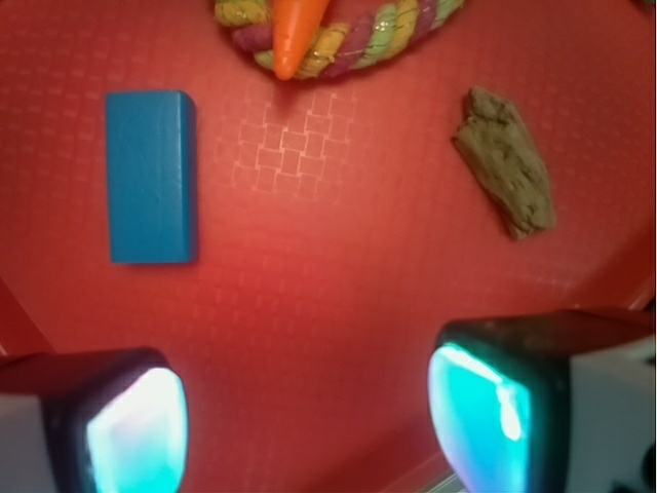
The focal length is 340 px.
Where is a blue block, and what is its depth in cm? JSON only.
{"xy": [151, 123], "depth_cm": 11.2}
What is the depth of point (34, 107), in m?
0.123
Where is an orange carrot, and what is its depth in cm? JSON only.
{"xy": [298, 17], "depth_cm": 10.1}
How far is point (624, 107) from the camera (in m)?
0.145
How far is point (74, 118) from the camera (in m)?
0.125
